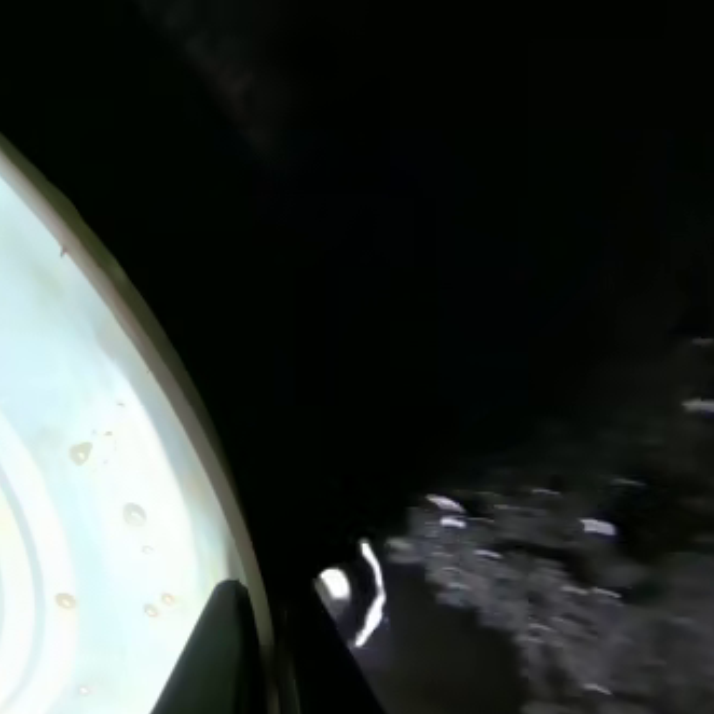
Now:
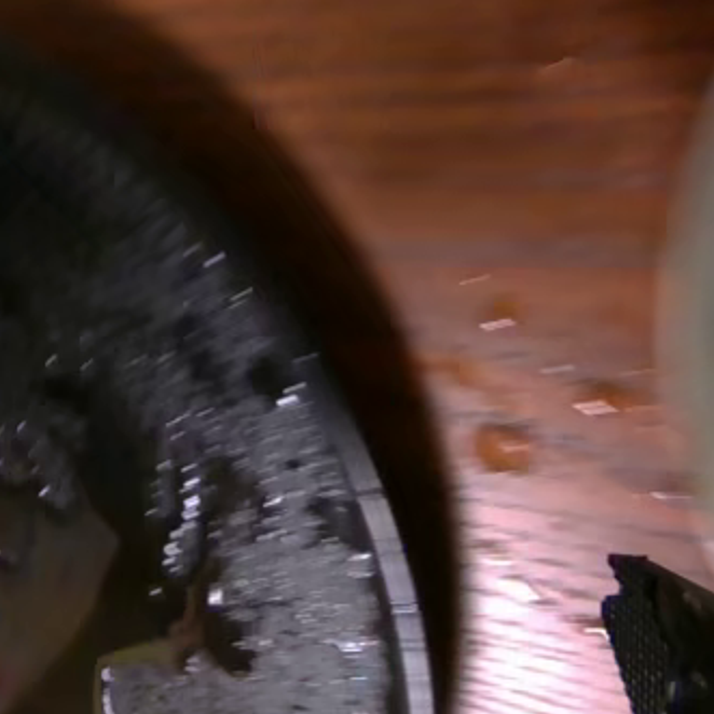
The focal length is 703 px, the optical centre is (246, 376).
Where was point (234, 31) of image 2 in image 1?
out of view
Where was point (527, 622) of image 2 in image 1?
out of view
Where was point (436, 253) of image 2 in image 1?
out of view
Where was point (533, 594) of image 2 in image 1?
out of view
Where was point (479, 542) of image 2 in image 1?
out of view
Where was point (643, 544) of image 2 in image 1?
out of view
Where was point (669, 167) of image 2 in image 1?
out of view
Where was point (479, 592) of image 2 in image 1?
out of view
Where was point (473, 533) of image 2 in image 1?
out of view
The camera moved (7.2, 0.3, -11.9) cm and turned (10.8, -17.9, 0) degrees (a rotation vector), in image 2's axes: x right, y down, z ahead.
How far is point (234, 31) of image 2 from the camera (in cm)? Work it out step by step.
In image 1: out of view, so can't triangulate
Estimated depth ≈ 15.9 cm
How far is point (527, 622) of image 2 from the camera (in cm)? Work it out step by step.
In image 1: out of view, so can't triangulate
Estimated depth ≈ 16.2 cm
